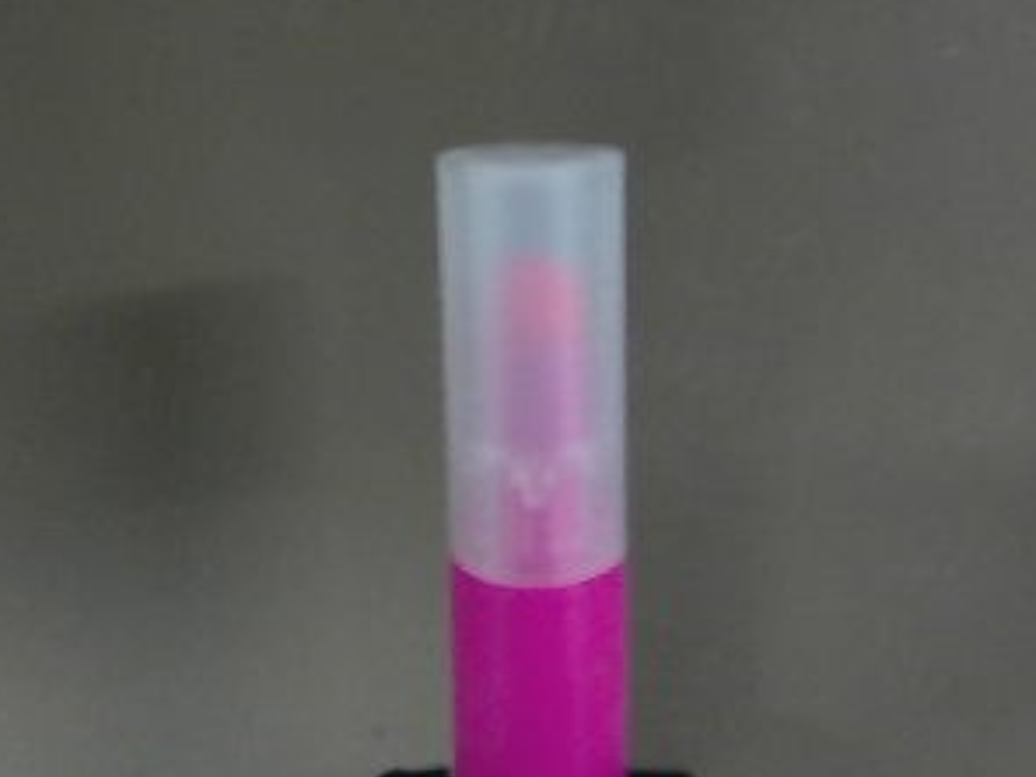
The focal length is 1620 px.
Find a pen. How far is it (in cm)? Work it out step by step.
Position in the image: (526, 211)
Edges: (453, 634), (625, 632)
Size in the image = √((625 − 453)² + (634 − 632)²) = 172 px
Real size ≈ 1.5 cm
Depth = focal length × real size / size in the image = 1620 × 1.5 / 172 = 14.1 cm
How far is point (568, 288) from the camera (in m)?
0.137
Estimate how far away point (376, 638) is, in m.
0.189
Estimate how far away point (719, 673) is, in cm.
18.8
